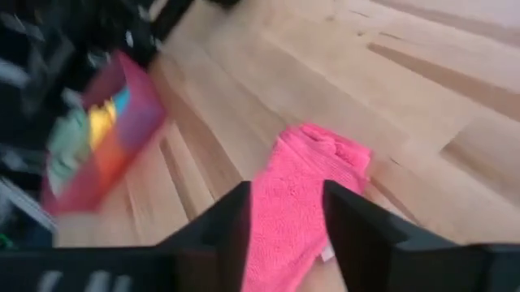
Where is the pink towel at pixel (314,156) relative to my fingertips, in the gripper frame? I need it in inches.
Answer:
1.1 in to the right, 1.0 in down, 3.8 in forward
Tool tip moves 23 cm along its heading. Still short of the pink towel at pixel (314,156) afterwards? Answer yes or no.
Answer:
no
